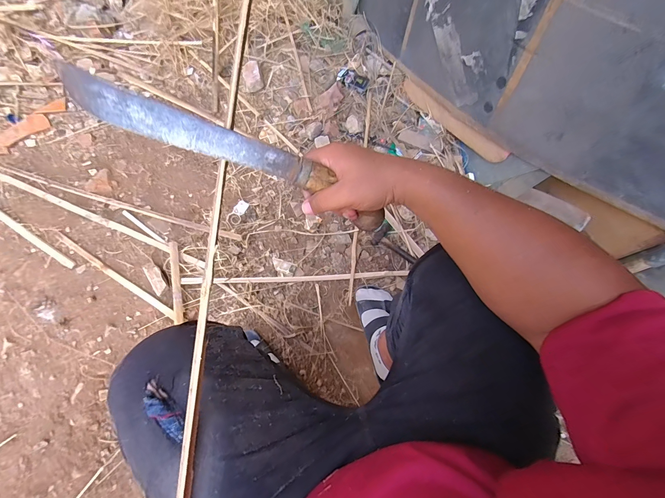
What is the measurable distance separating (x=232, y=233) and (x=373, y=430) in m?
0.671

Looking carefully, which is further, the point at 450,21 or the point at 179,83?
the point at 179,83

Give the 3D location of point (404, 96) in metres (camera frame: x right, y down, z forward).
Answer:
(0.245, -0.522, 1.009)

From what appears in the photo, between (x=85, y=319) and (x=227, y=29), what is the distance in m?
1.095

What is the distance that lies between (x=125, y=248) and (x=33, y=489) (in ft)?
1.875

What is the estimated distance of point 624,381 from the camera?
0.210 m

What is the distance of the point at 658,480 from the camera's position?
0.177 metres

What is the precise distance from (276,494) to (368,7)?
4.589 ft

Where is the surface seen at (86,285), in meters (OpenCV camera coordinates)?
(-0.678, 0.100, 0.814)

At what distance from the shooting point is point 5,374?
2.396 feet

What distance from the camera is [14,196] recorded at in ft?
3.003

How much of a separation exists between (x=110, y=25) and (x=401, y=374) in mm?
1552

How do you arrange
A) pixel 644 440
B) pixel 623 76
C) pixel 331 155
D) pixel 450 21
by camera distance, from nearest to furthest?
pixel 644 440
pixel 331 155
pixel 623 76
pixel 450 21

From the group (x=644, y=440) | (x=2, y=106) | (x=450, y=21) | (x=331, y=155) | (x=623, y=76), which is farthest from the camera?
(x=2, y=106)

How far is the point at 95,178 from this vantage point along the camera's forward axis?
3.067 feet

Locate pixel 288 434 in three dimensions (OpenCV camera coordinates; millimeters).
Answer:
(-52, 224, 356)

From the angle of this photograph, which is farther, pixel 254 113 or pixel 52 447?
pixel 254 113

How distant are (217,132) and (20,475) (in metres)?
0.939

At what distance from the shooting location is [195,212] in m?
0.903

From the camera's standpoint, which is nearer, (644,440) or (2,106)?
(644,440)

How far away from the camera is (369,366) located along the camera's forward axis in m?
0.750

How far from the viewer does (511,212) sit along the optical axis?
10.96 inches

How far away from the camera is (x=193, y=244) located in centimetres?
85.4
